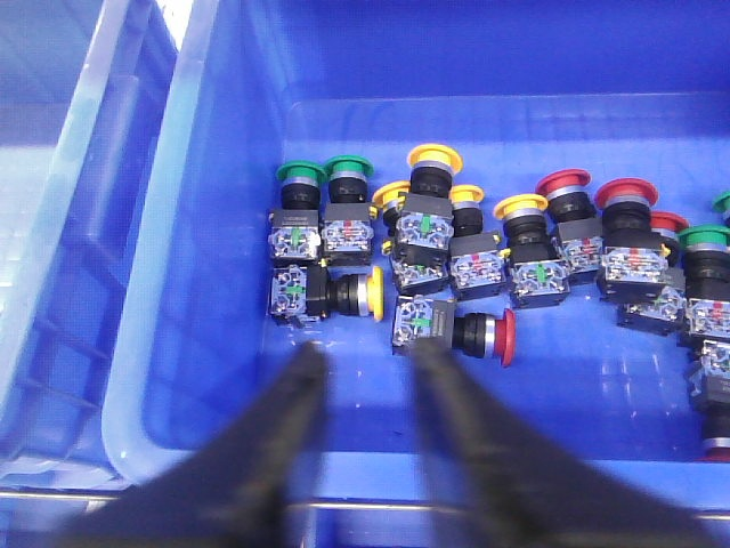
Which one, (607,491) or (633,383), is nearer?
(607,491)

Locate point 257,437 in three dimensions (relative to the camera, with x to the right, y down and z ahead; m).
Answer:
(-0.016, 0.027, 0.081)

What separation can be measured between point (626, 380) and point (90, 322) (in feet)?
1.066

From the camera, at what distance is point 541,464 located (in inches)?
2.80

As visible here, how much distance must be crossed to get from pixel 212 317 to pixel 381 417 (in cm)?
13.9

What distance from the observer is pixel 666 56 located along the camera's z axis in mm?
426

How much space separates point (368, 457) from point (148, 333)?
102mm

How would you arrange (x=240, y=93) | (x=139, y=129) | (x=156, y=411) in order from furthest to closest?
(x=240, y=93) → (x=139, y=129) → (x=156, y=411)

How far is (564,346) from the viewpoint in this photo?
38.2 cm

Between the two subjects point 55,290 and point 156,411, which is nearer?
point 156,411

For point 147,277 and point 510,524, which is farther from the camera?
point 147,277

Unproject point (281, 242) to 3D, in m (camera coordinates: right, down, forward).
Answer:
(-0.059, -0.004, 0.390)

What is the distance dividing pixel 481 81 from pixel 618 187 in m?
0.144

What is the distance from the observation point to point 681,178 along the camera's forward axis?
428mm

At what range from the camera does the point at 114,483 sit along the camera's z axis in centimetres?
34.0

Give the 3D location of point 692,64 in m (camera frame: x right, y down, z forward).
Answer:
(0.250, -0.141, 0.432)

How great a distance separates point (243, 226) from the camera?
352mm

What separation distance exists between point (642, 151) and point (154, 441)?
40.2 centimetres

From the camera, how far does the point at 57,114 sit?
1.608ft

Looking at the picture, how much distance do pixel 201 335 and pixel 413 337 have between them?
0.462 ft

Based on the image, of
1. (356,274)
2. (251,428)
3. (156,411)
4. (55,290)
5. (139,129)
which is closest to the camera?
(251,428)

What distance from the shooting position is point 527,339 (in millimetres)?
385

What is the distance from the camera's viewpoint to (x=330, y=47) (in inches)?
16.76
